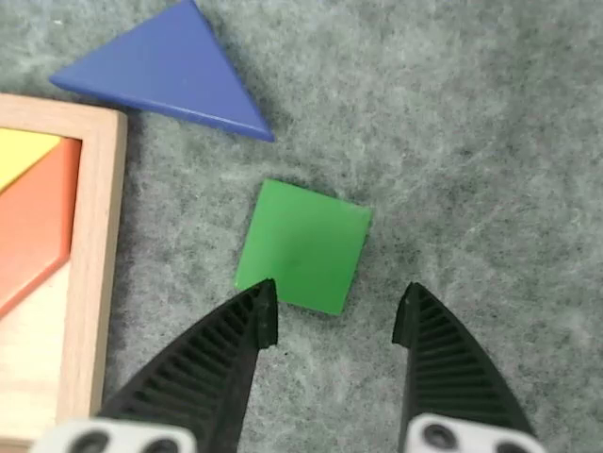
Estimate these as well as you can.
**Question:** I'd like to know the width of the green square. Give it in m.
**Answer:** 0.037 m

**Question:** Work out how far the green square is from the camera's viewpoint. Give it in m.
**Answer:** 0.139 m

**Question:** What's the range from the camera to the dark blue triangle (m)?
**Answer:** 0.132 m

